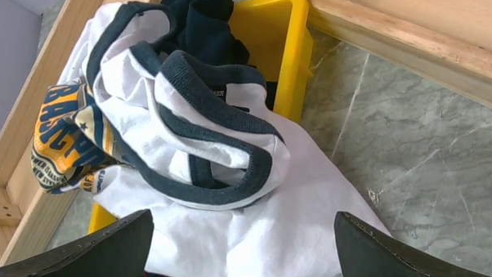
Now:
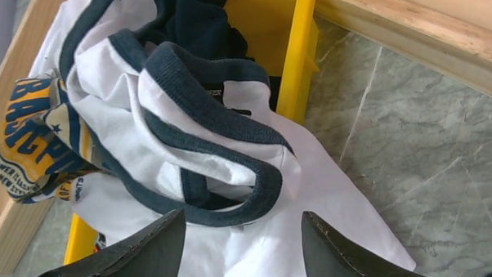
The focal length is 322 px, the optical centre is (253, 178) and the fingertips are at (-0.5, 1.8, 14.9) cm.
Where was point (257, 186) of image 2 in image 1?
[250, 165]
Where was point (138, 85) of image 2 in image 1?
[154, 85]
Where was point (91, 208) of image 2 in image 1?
[110, 198]
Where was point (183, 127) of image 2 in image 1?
[191, 118]
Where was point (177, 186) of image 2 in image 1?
[186, 171]
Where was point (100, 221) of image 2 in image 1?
[118, 208]
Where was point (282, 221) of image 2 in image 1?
[276, 203]
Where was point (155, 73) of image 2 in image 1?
[169, 75]
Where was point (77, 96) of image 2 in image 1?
[102, 97]
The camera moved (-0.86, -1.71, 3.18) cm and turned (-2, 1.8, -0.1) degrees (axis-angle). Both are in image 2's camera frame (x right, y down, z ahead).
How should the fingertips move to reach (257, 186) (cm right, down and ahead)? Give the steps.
Match in image 1: (250, 165)
Lens distortion: small
With the camera's turn undone = (250, 165) rotated by (2, -1.8, 0.1) degrees = (240, 154)
Shift in y = 154 - 186 = -32 px
Pixels from centre = 154 - 178 = -24 px
Depth = (focal length × move down - pixels from centre × move ahead) / shift = (322 × (-1.71) - (-24) × 3.18) / (-32) = (-550.62 - (-76.32)) / (-32) = -474.3 / (-32) = 14.8 cm
Right of the camera = (x - centre x) × depth / focal length = (257 - 253) × 14.8 / 322 = 0.2 cm
Down from the camera = (y - centre y) × depth / focal length = (186 - 178) × 14.8 / 322 = 0.4 cm
From the fingertips = (right, down, depth) - fingertips = (0.2, 0.4, 14.8) - (-0.5, 1.8, 14.9) = (0.7, -1.4, -0.1) cm
Between the fingers? maybe
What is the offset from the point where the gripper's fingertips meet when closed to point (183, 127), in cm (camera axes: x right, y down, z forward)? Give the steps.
Match in image 1: (191, 118)
Lens distortion: small
With the camera's turn undone = (191, 118) rotated by (2, -1.8, 0.1) degrees = (180, 106)
Shift in y = 106 - 127 = -21 px
Pixels from centre = 106 - 178 = -72 px
Depth = (focal length × move down - pixels from centre × move ahead) / shift = (322 × (-1.71) - (-72) × 3.18) / (-21) = (-550.62 - (-228.96)) / (-21) = -321.66 / (-21) = 15.3 cm
Right of the camera = (x - centre x) × depth / focal length = (183 - 253) × 15.3 / 322 = -3.3 cm
Down from the camera = (y - centre y) × depth / focal length = (127 - 178) × 15.3 / 322 = -2.4 cm
From the fingertips = (right, down, depth) - fingertips = (-3.3, -2.4, 15.3) - (-0.5, 1.8, 14.9) = (-2.8, -4.2, 0.4) cm
Between the fingers? no
